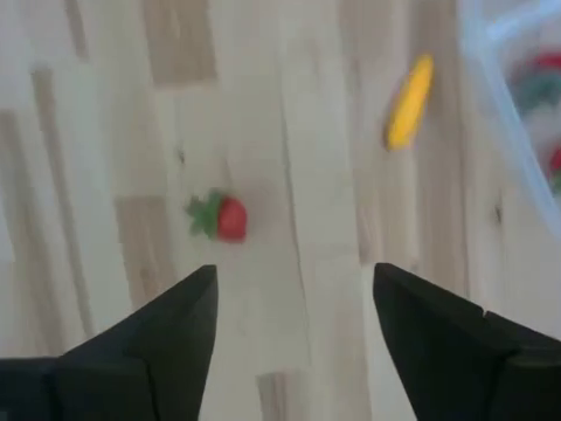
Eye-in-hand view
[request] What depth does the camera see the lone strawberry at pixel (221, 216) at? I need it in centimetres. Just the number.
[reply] 26.0
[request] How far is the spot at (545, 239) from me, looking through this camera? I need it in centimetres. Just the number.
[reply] 28.4
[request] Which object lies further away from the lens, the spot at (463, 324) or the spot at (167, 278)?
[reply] spot at (167, 278)
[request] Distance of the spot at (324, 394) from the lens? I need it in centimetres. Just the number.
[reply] 30.2
